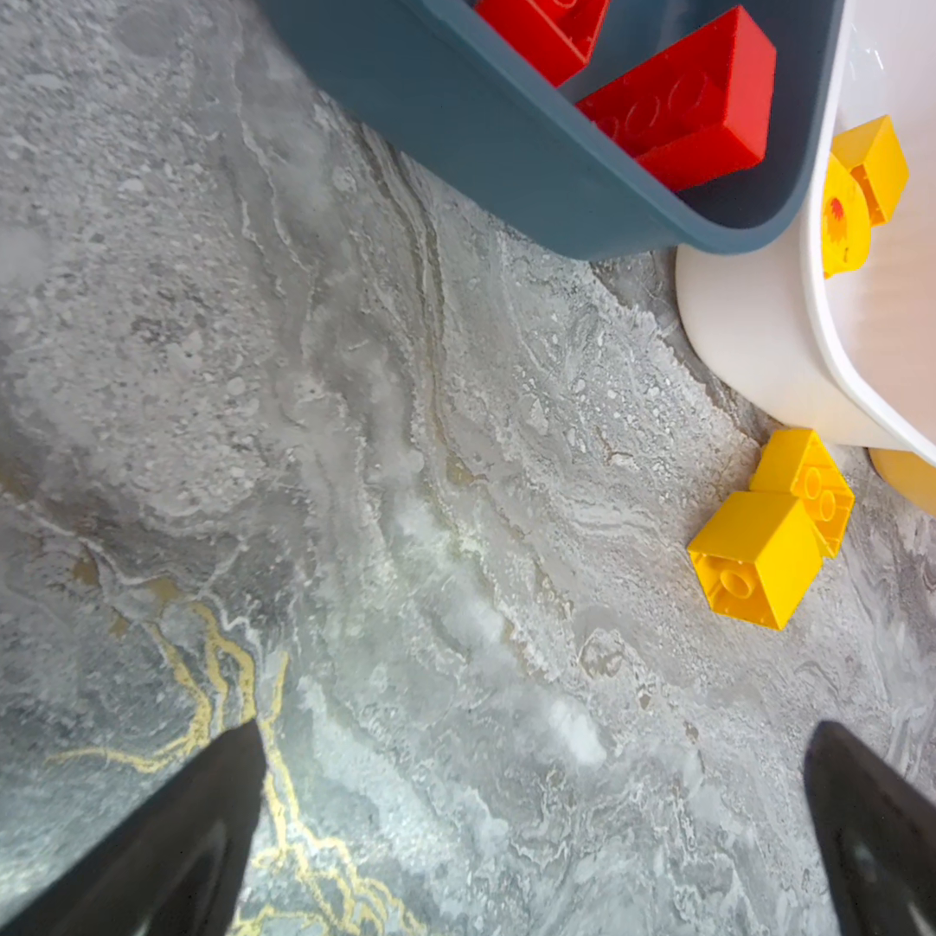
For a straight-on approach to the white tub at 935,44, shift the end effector 8.6in right and 4.6in up.
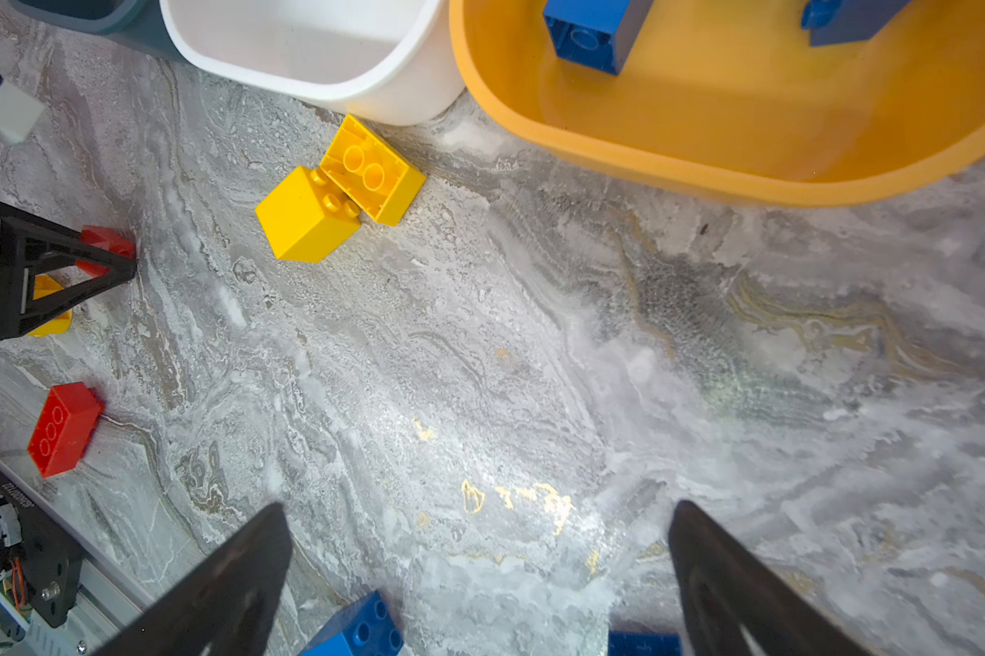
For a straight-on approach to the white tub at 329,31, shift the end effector 3.3in left and 4.5in up.
